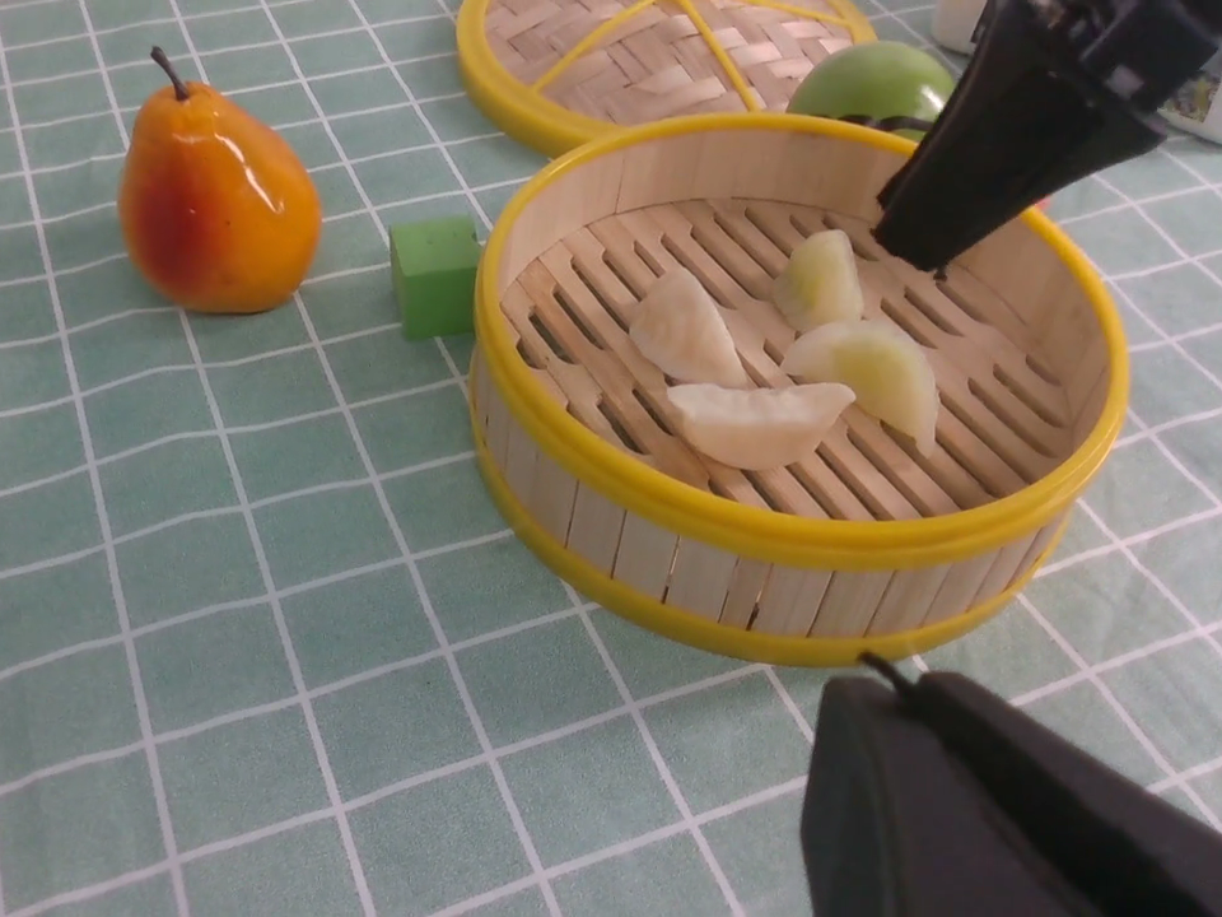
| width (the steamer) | 21.2 centimeters |
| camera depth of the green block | 45.5 centimeters |
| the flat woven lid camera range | 58.1 centimeters |
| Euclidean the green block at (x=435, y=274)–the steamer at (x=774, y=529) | 18.8 centimeters |
